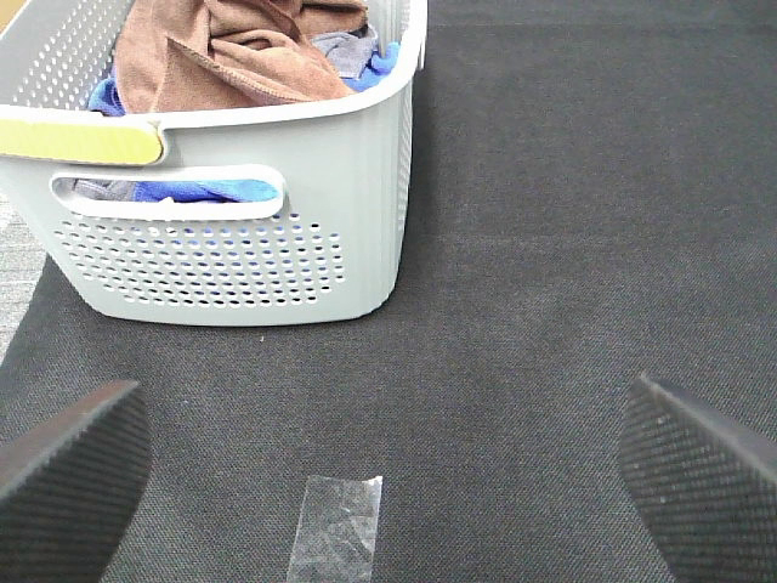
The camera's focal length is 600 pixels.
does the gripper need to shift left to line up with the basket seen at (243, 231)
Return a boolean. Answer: true
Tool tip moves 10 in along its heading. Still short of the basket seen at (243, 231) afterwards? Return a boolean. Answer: false
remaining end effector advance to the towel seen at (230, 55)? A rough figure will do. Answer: 41 cm
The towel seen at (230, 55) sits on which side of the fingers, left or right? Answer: left
